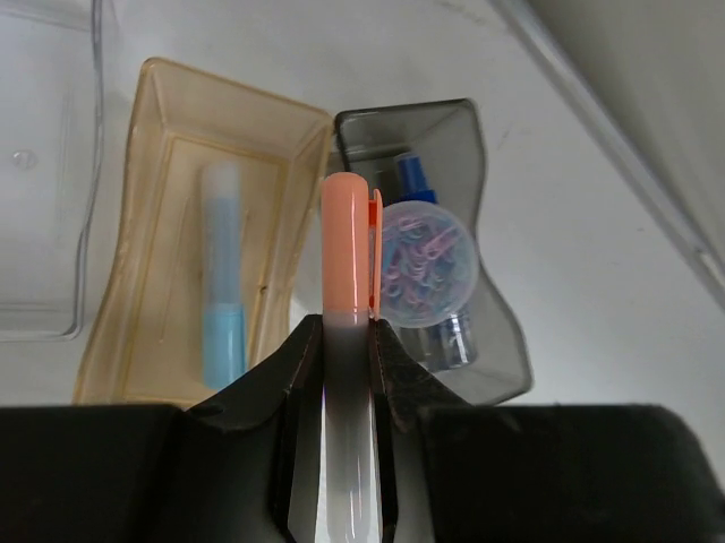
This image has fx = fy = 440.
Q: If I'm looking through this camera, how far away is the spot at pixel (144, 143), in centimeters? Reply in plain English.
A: The distance from the camera to the spot at pixel (144, 143) is 19.3 cm.
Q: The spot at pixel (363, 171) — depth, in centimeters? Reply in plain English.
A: The range from the camera to the spot at pixel (363, 171) is 27.2 cm.
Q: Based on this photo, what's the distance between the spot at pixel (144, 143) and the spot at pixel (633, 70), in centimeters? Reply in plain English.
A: The spot at pixel (144, 143) and the spot at pixel (633, 70) are 36.3 cm apart.
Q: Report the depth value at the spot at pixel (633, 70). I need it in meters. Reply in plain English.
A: The range from the camera to the spot at pixel (633, 70) is 0.349 m.
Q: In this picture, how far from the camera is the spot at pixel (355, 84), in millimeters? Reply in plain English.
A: The camera sees the spot at pixel (355, 84) at a depth of 273 mm.
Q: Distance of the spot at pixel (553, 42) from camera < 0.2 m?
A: No.
